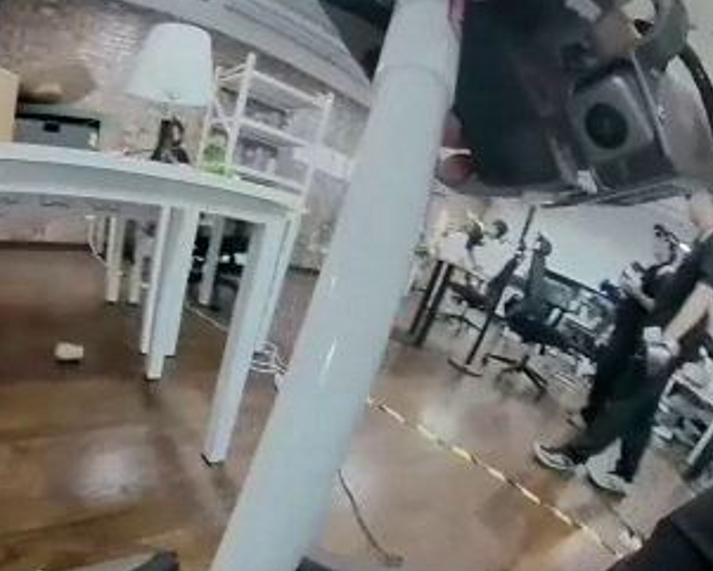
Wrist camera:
### In this photo, does pixel (498,505) lie less than 0.89 m from the point the shot was taken from? Write 1 for yes and 0 for no.
0

### How far is pixel (292,131) from me, looking through this camera in m? A rough figure will do. Use a full sentence.
Looking through the camera, pixel (292,131) is about 4.1 m away.

### How much is the distance from pixel (105,309) to pixel (15,370) in m? A rough figure will do. Use a full sentence.
The direct distance between pixel (105,309) and pixel (15,370) works out to 0.8 m.

### what depth is pixel (202,129) at
Answer in m. A rough figure will do. Use a full sentence.
The camera depth at pixel (202,129) is 3.4 m.

### How far is pixel (328,200) away from pixel (292,131) in m? A rough figure will do. Use a full sentence.
Pixel (328,200) and pixel (292,131) sit about 1.1 m from each other.

